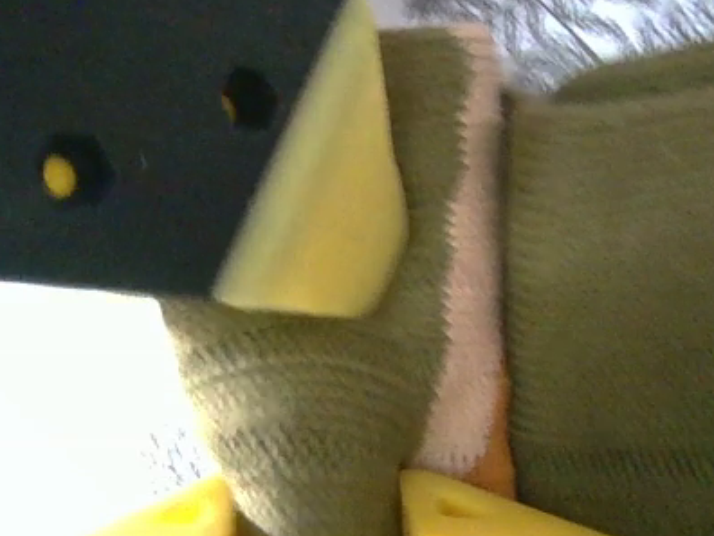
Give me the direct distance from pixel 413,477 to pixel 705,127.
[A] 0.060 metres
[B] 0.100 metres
A
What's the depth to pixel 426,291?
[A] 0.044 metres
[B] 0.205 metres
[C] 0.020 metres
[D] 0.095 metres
D
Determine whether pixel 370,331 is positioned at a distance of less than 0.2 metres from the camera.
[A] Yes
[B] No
A
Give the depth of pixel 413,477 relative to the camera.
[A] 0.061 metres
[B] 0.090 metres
B
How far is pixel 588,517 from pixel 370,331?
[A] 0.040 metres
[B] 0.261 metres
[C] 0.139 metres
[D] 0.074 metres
A
